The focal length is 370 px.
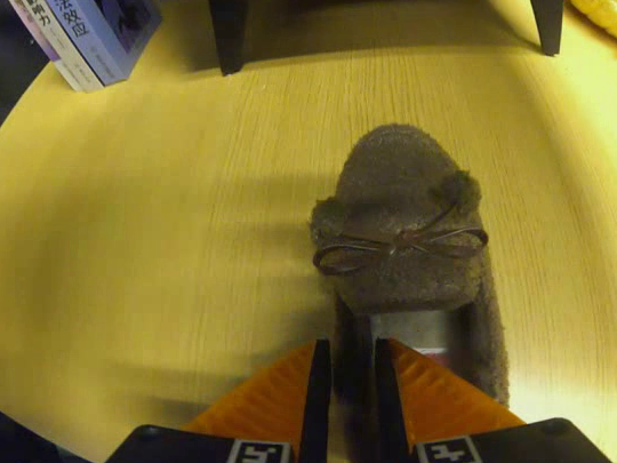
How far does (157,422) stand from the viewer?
8.06 inches

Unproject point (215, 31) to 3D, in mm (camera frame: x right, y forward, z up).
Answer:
(-96, 304, 215)

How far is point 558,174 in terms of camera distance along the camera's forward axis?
0.762 feet

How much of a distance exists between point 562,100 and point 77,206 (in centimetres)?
46.3

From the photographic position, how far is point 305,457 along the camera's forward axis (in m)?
0.075

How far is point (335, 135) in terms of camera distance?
0.284 m

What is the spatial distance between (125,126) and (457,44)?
35.9 cm

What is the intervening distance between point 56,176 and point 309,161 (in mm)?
277

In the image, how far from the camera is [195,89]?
0.347m

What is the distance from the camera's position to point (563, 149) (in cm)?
24.1

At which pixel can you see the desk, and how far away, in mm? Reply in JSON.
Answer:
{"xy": [127, 222], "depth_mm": 283}

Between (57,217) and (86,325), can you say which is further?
(57,217)

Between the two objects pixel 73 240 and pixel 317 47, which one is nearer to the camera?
pixel 73 240

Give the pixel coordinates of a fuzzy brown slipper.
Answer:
(403,222)

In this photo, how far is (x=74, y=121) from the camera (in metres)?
0.370

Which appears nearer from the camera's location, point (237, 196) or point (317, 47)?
point (237, 196)

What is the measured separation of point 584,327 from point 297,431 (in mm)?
197

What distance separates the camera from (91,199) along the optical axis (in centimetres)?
30.3

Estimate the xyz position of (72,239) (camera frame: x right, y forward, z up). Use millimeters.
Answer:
(-211, 287, -15)
